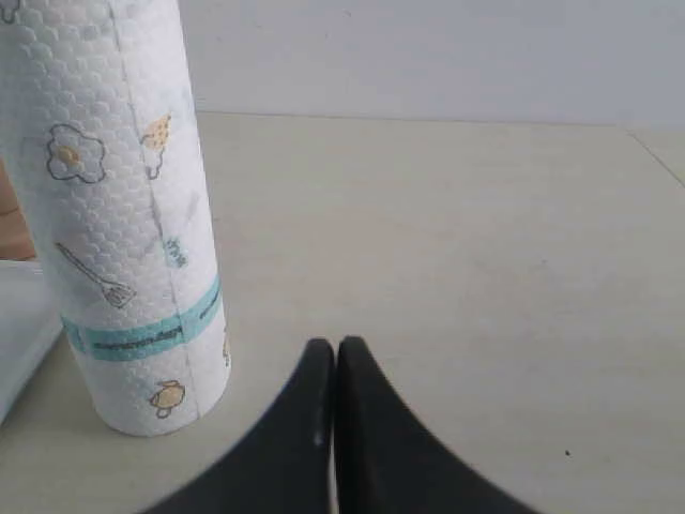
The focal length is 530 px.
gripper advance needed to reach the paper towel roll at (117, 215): 108 mm
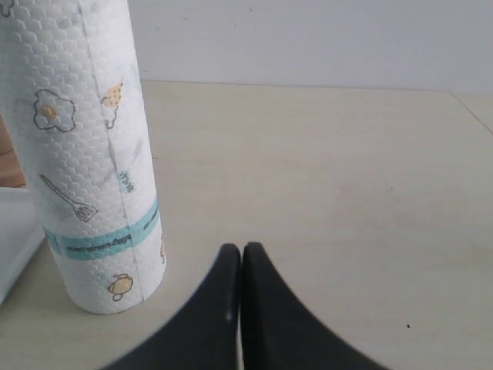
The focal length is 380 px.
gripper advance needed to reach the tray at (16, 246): 203 mm
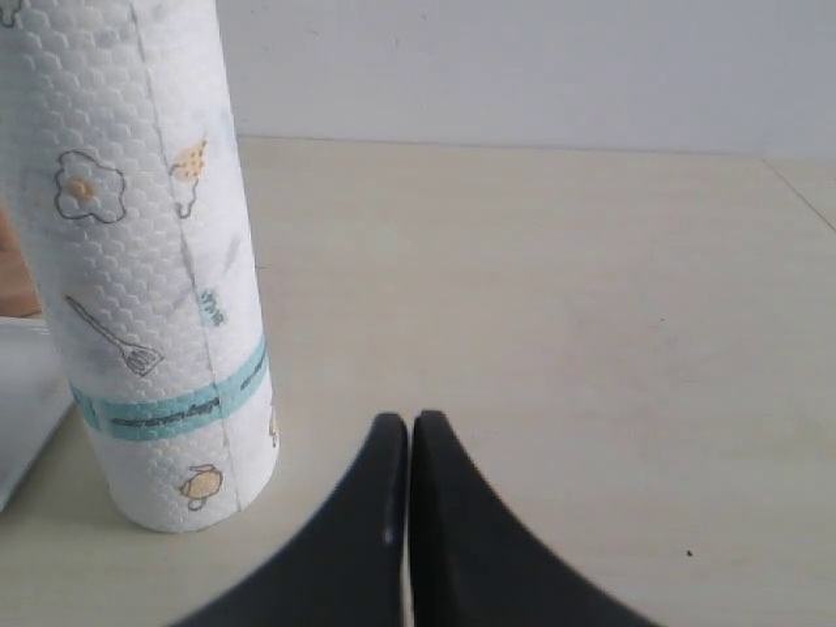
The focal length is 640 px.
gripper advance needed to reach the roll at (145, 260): 108 mm
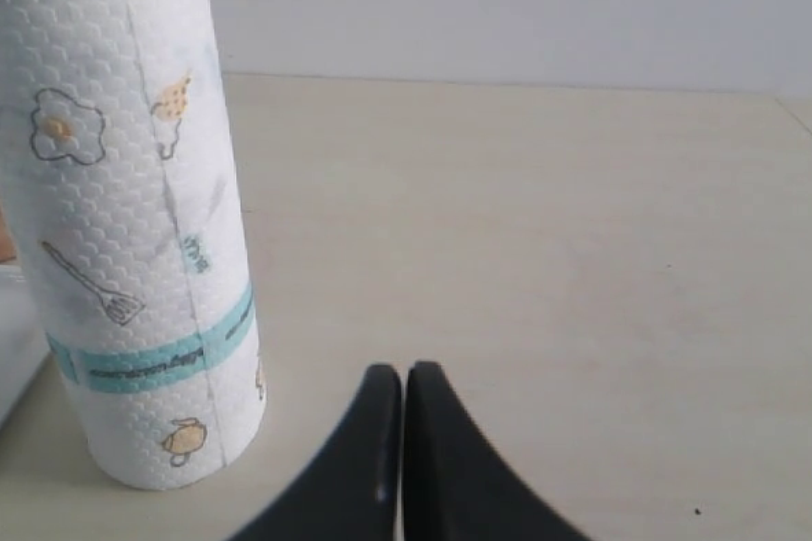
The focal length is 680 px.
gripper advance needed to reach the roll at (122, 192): 107 mm
